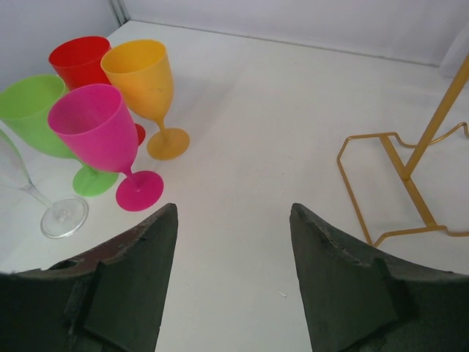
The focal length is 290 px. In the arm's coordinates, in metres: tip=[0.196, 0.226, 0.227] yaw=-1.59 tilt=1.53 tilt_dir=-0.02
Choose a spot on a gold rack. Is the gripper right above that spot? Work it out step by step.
Gold rack: at (404, 171)
Spot straight below the gripper: (251, 305)
Offset right in the picture ≈ 0.200 m
Offset up in the picture ≈ 0.140 m
Picture right, in the arm's axes = (cos(yaw), sin(yaw)) = (cos(-1.59), sin(-1.59)) = (-0.019, -1.000)
Picture up, in the arm's axes = (-sin(yaw), cos(yaw)) = (1.000, -0.019)
Move = offset right × picture right + offset up × picture up = 0.200 × (-0.019, -1.000) + 0.140 × (1.000, -0.019) = (0.136, -0.203) m
Goal = tip + move = (0.196, 0.226) + (0.136, -0.203) = (0.332, 0.023) m
Distance to move = √(0.136² + (-0.203)²) = 0.244 m
Lined up (within 0.02 m)? 0.244 ≥ 0.02, so no
